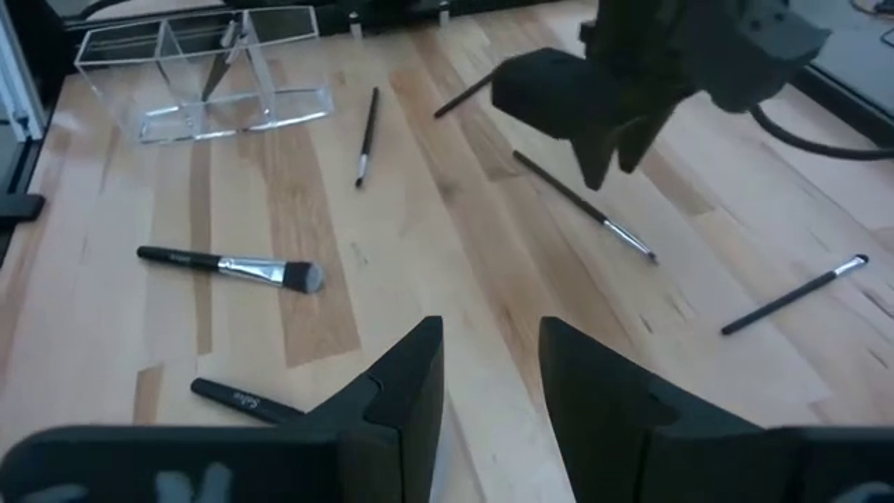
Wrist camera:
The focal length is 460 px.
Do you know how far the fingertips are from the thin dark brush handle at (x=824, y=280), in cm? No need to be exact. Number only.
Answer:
33
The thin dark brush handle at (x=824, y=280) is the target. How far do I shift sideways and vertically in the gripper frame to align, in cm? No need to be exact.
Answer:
right by 25, down by 7
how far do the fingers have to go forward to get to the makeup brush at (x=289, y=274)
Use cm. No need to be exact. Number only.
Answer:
18
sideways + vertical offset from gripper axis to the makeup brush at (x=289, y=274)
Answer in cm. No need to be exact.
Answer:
left by 12, down by 6
